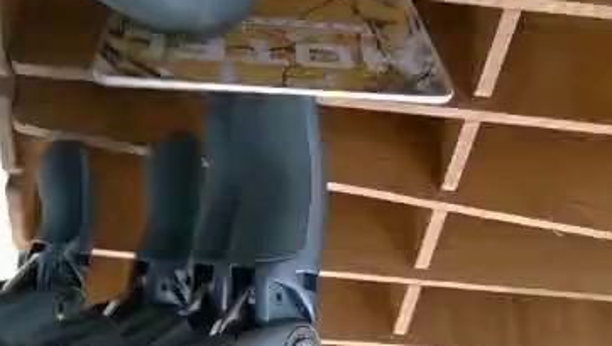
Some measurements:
Give me the range from the camera to the spot at pixel (580, 262). (Unit: meters)
The camera is 0.202 metres from the spot at pixel (580, 262).
Depth estimate for the spot at pixel (403, 259), please. (Unit: meters)
Approximately 0.196 metres.
Guess how far the spot at pixel (563, 260) is from the lens. (Unit: meters)
0.201 metres.
Work out how far the spot at pixel (340, 297) is from the camera's viewpoint. (Unit: meters)
0.218 metres, roughly.
Say which is more distant from the camera: the spot at pixel (594, 269) or the spot at pixel (467, 129).
The spot at pixel (594, 269), it's more distant.
depth from camera for the spot at pixel (602, 161)
(Unit: meters)
0.194 metres.
How far do you reckon the spot at pixel (403, 259) is from the spot at pixel (594, 269) in meters?
That's roughly 0.052 metres.
